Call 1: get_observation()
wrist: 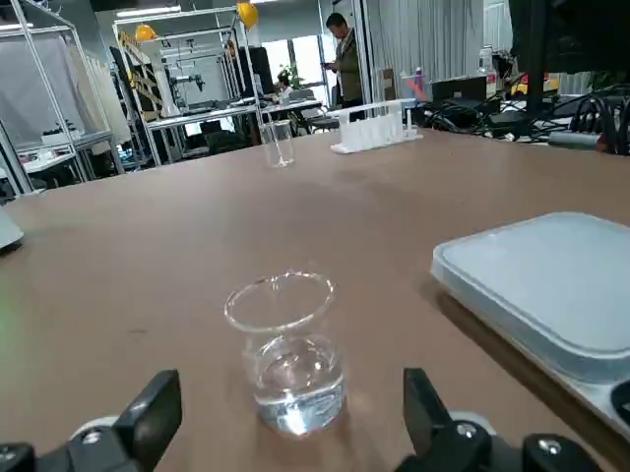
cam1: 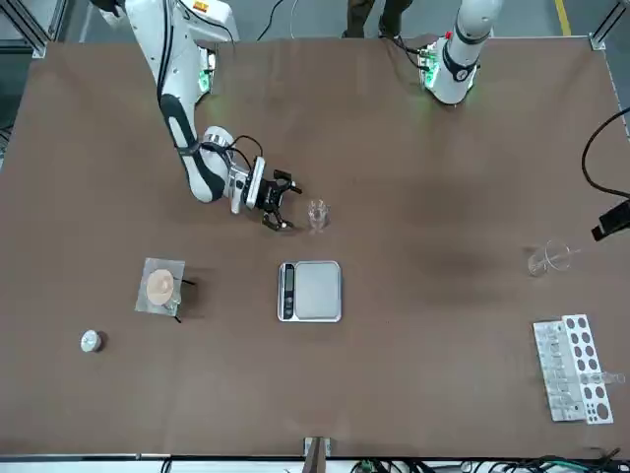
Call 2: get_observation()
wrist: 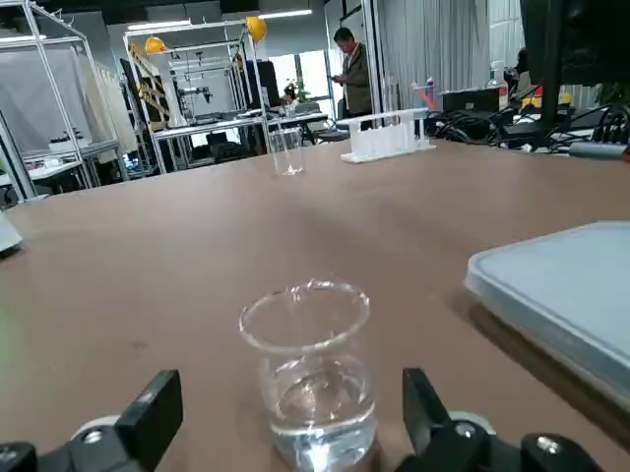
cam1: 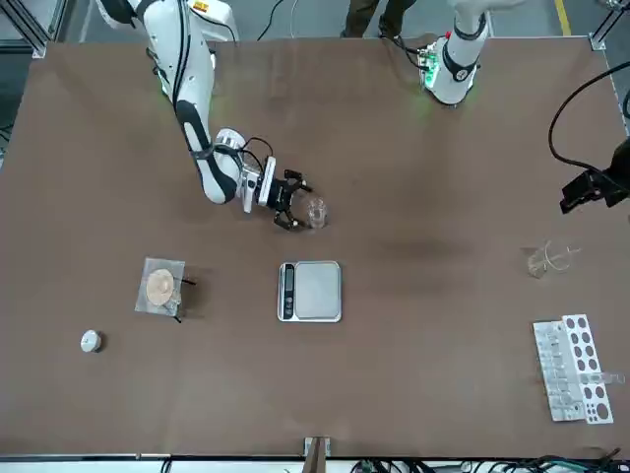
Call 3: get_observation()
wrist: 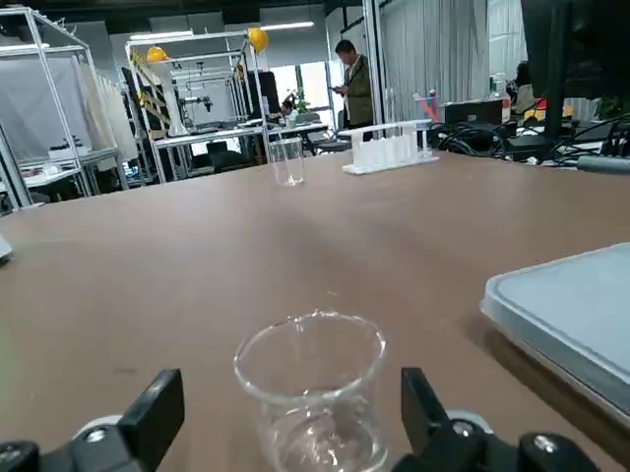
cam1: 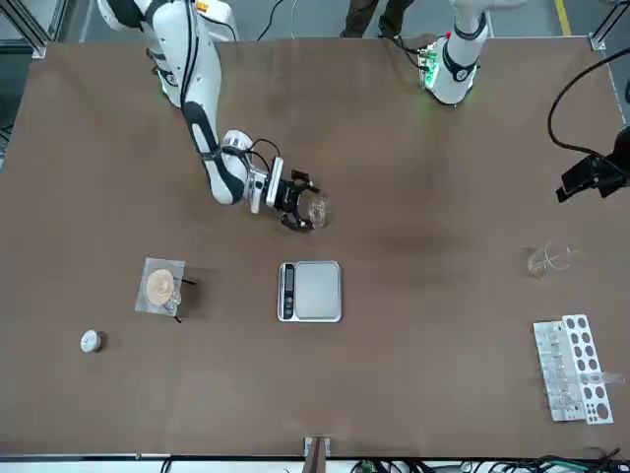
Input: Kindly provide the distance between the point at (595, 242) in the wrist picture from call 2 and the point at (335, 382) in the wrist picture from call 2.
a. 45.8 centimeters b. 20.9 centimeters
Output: b
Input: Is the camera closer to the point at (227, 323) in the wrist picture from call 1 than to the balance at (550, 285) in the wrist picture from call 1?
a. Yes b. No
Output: b
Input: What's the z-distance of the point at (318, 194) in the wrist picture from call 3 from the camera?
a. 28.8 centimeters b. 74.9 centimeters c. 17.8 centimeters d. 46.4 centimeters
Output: b
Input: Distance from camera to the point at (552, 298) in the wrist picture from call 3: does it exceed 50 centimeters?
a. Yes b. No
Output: b
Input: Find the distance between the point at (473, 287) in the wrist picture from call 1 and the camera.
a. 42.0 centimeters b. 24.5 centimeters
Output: b
